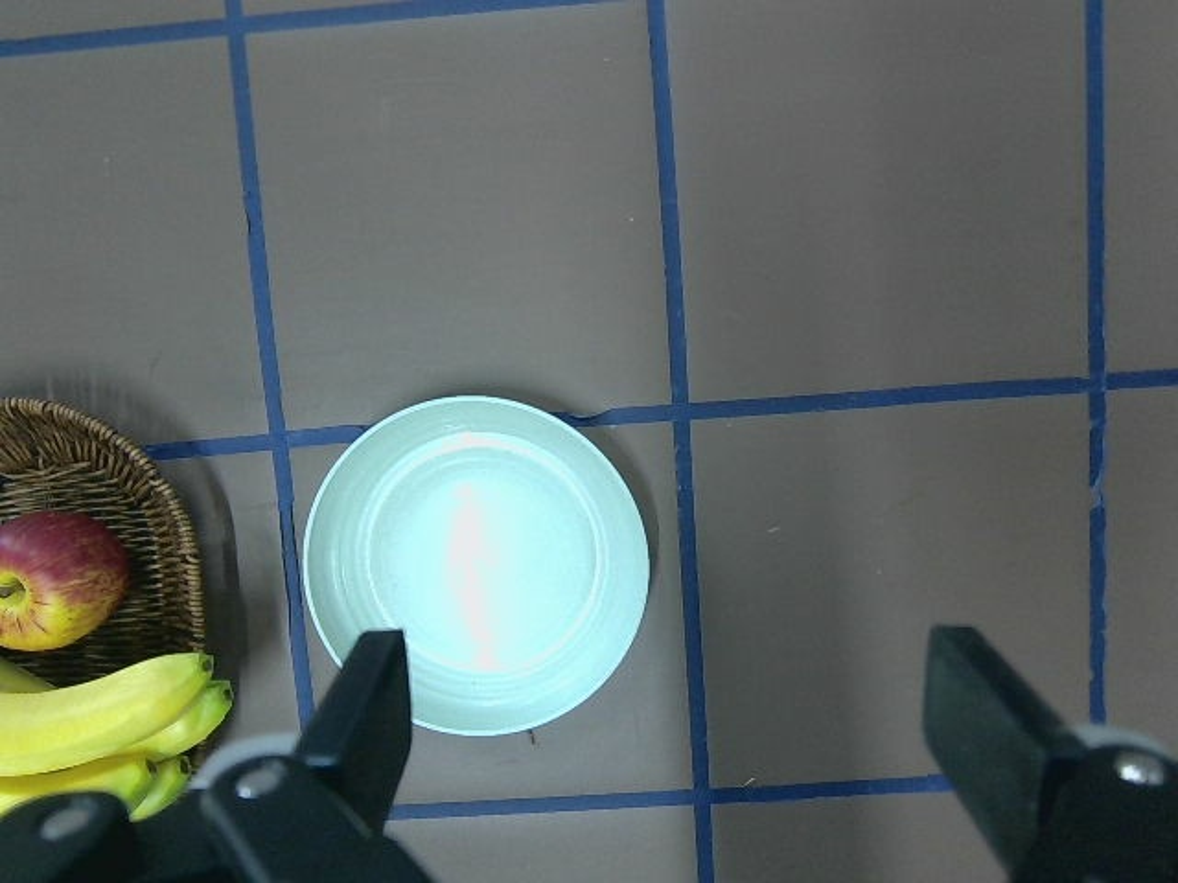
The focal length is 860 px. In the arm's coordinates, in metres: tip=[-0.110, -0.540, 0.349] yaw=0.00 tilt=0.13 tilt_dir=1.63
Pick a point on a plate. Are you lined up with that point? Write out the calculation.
Plate: at (475, 528)
Where the gripper would land: (642, 457)
Error right in the picture ≈ -0.099 m
Error up in the picture ≈ -0.040 m
Picture right, in the arm's axes = (cos(yaw), sin(yaw)) = (cos(0.00), sin(0.00)) = (1.000, 0.000)
Picture up, in the arm's axes = (-sin(yaw), cos(yaw)) = (0.000, 1.000)
Move = error right · picture right + error up · picture up = -0.099 · (1.000, 0.000) + (-0.040) · (0.000, 1.000) = (-0.099, -0.040) m
Goal = tip + move = (-0.110, -0.540) + (-0.099, -0.040) = (-0.209, -0.580) m
Length of the move = √((-0.099)² + (-0.040)²) = 0.107 m
Lined up (within 0.02 m)? 0.107 ≥ 0.02, so no
